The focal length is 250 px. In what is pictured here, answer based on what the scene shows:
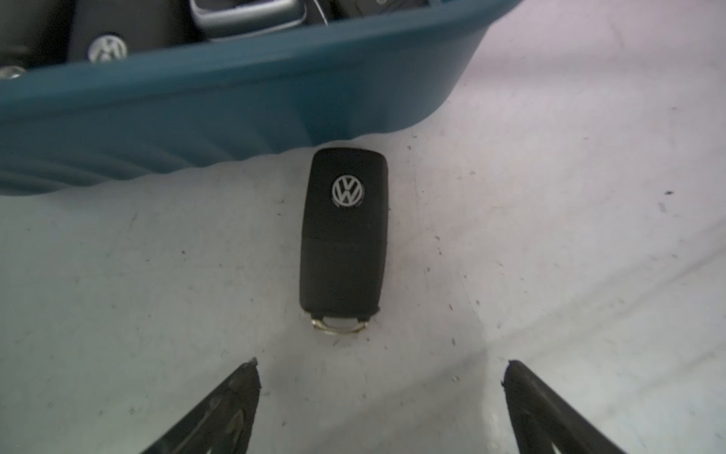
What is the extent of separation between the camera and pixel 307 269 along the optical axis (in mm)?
90

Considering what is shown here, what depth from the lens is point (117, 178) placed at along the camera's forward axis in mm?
103

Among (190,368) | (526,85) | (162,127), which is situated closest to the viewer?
(162,127)

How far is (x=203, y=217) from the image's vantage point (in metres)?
0.106

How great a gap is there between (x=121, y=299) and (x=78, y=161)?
5.1 cm

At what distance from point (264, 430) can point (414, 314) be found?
0.070 metres

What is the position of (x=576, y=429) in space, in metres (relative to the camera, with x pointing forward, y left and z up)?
(0.062, -0.051, -0.047)

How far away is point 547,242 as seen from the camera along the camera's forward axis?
0.367 ft

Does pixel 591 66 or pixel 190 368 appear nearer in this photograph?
pixel 190 368

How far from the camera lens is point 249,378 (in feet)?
0.294

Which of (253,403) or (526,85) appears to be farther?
(526,85)

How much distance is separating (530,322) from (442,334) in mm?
38

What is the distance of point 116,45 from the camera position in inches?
3.15

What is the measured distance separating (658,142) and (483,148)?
0.278ft

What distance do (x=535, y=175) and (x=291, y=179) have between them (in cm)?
10.9

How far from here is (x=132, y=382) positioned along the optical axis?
9.8cm

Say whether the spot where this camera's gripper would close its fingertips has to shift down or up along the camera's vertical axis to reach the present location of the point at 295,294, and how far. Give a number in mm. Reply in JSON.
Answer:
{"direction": "up", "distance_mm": 25}

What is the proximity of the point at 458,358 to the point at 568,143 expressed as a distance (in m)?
0.104

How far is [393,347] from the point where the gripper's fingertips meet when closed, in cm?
1.3

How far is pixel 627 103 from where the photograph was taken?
0.400 feet

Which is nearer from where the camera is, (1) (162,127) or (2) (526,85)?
(1) (162,127)

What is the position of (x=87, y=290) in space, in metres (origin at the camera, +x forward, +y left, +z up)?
(0.102, 0.113, -0.024)

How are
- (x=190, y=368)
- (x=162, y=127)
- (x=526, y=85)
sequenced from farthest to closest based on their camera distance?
(x=526, y=85) → (x=190, y=368) → (x=162, y=127)

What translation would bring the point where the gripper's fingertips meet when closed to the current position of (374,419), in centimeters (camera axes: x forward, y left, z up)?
(0.2, -0.2, -1.9)

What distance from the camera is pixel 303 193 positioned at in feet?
0.355

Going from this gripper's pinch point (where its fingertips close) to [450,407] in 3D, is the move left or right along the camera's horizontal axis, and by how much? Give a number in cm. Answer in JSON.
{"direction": "right", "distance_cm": 3.2}

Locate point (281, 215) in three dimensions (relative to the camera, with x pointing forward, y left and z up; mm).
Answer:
(106, 37, 4)
